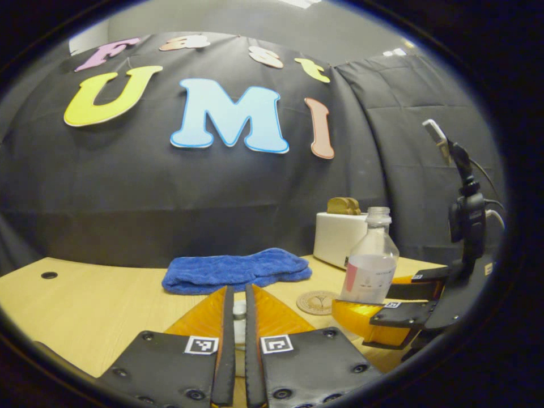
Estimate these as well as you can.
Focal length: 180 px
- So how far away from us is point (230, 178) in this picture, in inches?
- It's about 20.1 in away.
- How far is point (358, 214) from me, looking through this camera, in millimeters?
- Roughly 502 mm from the viewpoint.
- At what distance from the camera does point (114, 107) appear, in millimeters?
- Its depth is about 315 mm.
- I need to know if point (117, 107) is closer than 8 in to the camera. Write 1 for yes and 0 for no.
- 0
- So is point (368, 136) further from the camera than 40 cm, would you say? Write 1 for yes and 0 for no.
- 1
